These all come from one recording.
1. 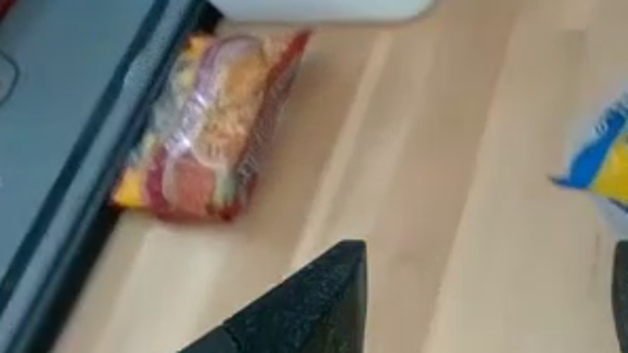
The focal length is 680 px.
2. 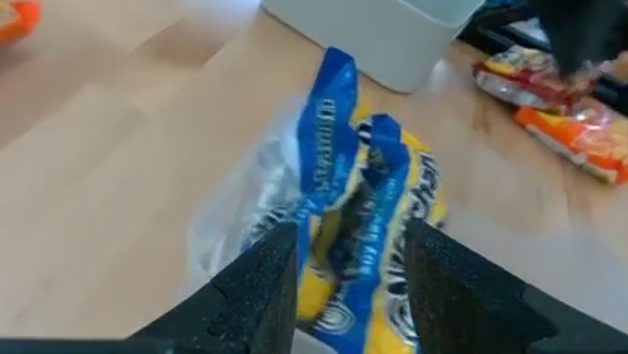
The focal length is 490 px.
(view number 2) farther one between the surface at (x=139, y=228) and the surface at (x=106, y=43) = The surface at (x=106, y=43)
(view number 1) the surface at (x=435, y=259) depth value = 35.6 centimetres
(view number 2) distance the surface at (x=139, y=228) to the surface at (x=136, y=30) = 19.3 centimetres
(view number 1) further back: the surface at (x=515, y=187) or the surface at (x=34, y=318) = The surface at (x=34, y=318)
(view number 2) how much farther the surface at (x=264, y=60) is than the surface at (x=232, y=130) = 7.2 centimetres
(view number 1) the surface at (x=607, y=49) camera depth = 36.5 centimetres
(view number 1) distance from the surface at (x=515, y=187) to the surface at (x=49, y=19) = 238.0 centimetres
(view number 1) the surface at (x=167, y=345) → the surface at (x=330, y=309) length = 35.0 centimetres
